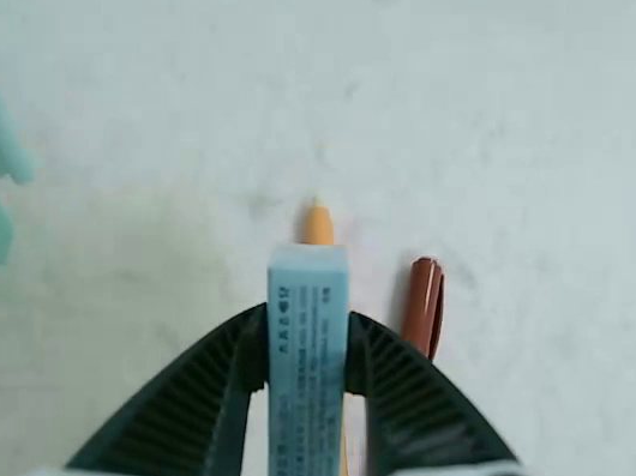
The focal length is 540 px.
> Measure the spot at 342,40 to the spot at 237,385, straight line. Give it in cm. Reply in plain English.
As the crow flies, the spot at 342,40 to the spot at 237,385 is 20.1 centimetres.
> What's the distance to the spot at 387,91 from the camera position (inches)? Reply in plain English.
The range from the camera to the spot at 387,91 is 10.1 inches.
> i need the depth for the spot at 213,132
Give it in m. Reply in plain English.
The spot at 213,132 appears at a camera distance of 0.234 metres.
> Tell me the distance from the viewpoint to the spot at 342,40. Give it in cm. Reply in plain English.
The spot at 342,40 lies at roughly 26.3 centimetres from the camera.
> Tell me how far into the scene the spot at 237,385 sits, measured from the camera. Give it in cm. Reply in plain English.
The spot at 237,385 sits 10.7 centimetres from the camera.
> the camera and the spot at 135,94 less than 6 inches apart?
no
